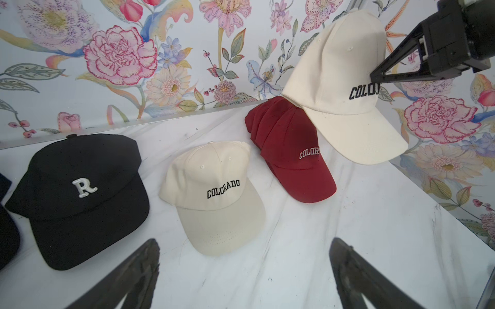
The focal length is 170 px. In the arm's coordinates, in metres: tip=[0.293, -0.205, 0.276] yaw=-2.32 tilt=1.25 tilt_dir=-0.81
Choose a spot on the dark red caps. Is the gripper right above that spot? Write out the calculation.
Dark red caps: pixel (289, 150)
Spot straight below the gripper: (216, 303)
Gap right in the picture: about 0.141 m
Gap up in the picture: about 0.268 m
Picture right, in the arm's axes = (cos(yaw), sin(yaw)) = (cos(-2.32), sin(-2.32)) = (-0.681, -0.732)
Picture up, in the arm's axes = (-sin(yaw), cos(yaw)) = (0.732, -0.681)
Move = gap right * picture right + gap up * picture up = 0.141 * (-0.681, -0.732) + 0.268 * (0.732, -0.681) = (0.100, -0.286) m
Target = tip + move = (0.293, -0.205) + (0.100, -0.286) = (0.393, -0.491) m
Length of the move = sqrt(0.100^2 + (-0.286)^2) = 0.303 m
Lined up (within 0.02 m)? 0.303 >= 0.02, so no
